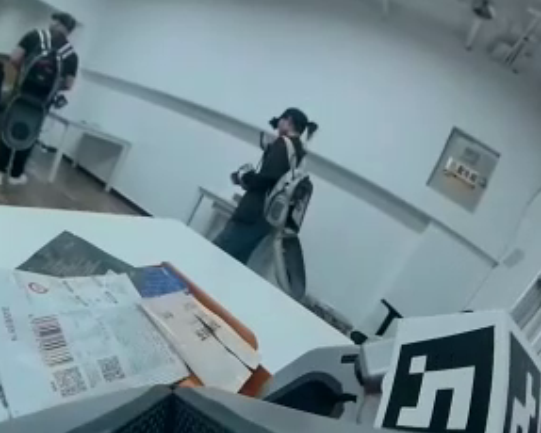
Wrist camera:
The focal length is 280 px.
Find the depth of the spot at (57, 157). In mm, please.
~2421 mm.
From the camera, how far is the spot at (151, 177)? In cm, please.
~325.2 cm.
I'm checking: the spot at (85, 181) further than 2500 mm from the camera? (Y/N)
Y.
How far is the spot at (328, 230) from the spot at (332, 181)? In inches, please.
~17.6 in.
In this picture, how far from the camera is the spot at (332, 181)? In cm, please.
~275.3 cm.
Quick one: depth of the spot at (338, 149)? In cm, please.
~270.2 cm.
